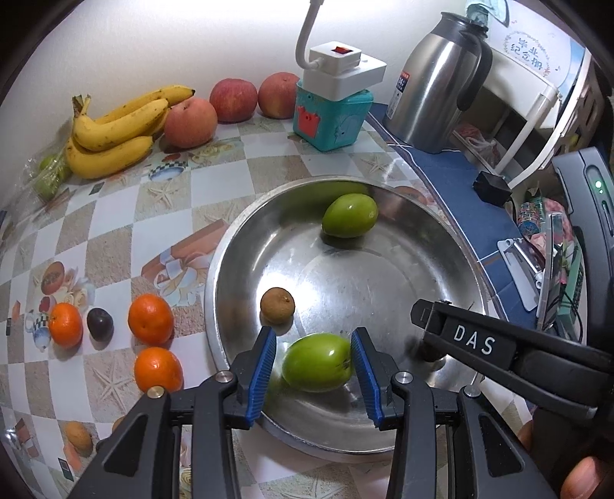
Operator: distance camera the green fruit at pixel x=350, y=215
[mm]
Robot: around 192mm
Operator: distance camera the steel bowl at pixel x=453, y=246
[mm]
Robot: around 200mm
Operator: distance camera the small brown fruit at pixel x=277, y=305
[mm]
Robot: around 156mm
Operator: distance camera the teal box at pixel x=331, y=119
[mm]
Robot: around 229mm
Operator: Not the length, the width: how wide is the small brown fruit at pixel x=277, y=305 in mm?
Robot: around 24mm
